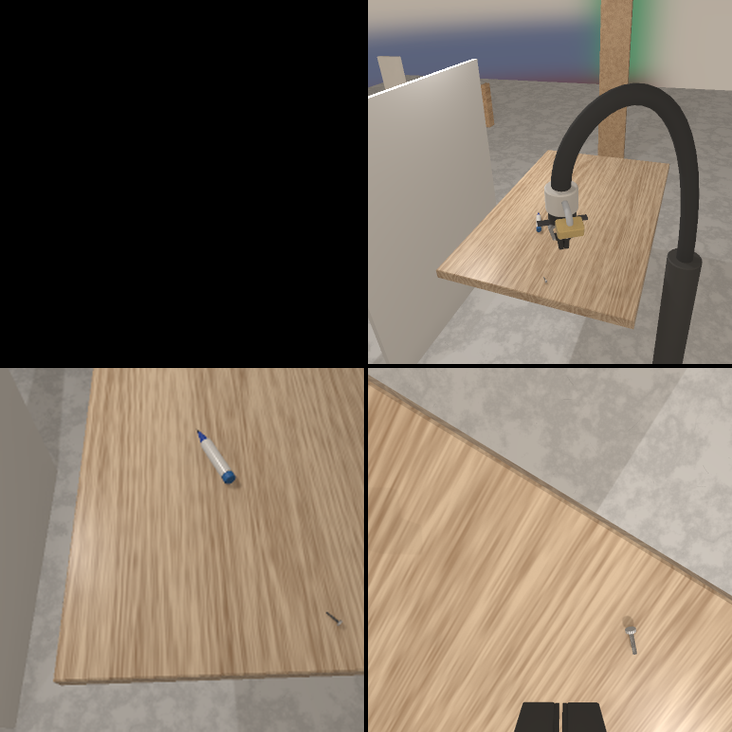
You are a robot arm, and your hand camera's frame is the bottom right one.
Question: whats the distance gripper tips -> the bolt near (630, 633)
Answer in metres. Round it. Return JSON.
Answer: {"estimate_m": 0.14}

